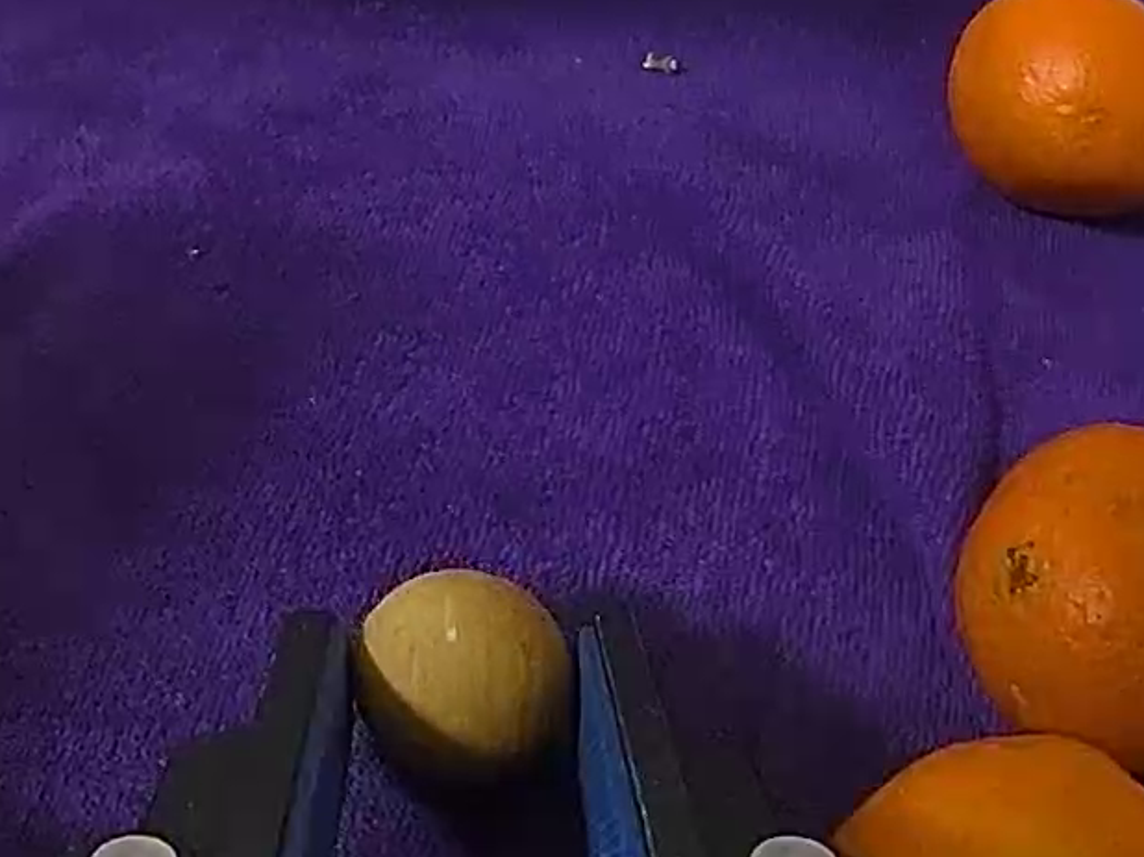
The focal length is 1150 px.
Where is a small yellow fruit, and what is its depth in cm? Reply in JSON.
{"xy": [463, 670], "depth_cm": 11.1}
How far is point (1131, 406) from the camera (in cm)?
14.6
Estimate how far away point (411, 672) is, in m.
0.112
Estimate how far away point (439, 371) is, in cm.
16.7
